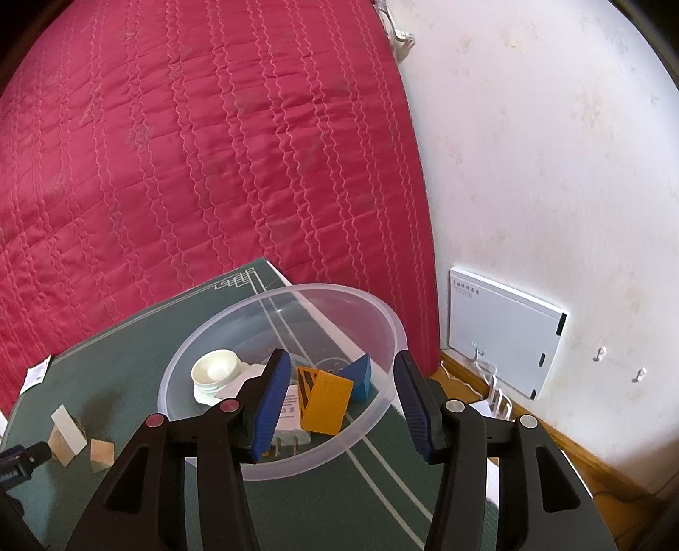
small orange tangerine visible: No
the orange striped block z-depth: 153 millimetres
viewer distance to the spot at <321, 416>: 150 millimetres
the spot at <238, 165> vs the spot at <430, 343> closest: The spot at <238, 165>
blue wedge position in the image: <361, 375>
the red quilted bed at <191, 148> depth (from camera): 402 millimetres
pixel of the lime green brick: No lime green brick visible
